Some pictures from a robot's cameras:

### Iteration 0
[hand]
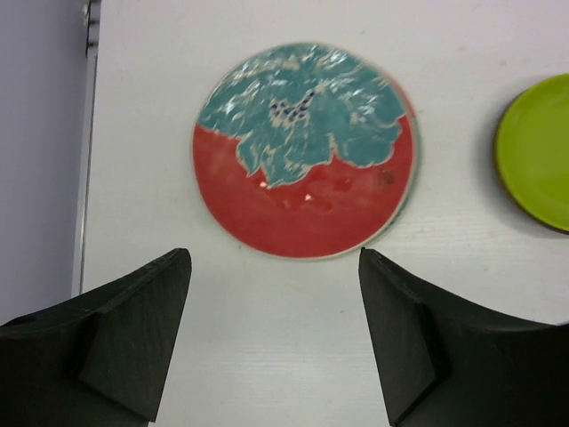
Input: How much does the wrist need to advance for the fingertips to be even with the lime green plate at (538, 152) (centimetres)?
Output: 17.3
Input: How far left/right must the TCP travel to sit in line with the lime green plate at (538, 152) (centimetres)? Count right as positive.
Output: 24.5

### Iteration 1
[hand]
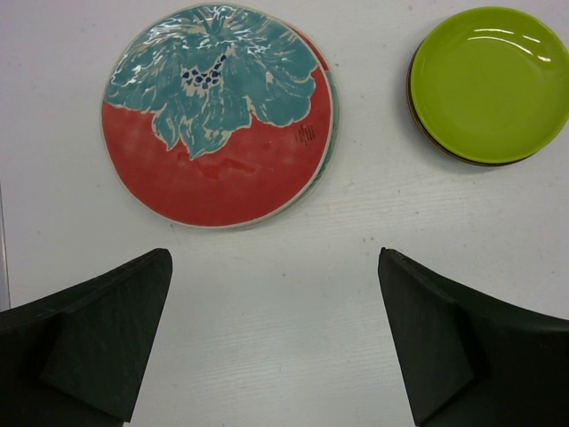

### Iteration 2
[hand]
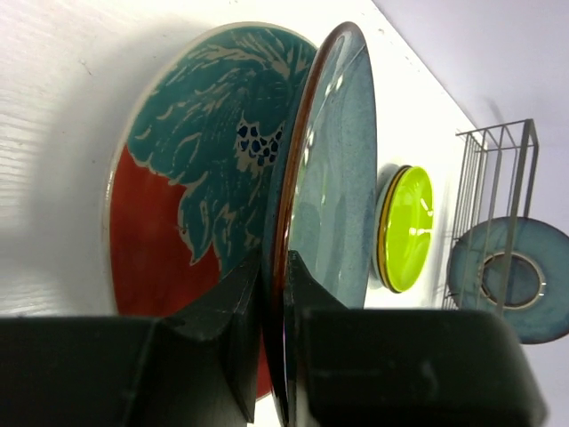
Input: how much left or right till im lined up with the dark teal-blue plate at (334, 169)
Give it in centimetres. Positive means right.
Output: 3.6
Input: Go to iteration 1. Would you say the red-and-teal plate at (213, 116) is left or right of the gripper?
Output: left
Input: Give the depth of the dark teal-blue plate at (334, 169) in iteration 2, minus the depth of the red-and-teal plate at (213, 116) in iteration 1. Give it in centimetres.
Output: -11.1
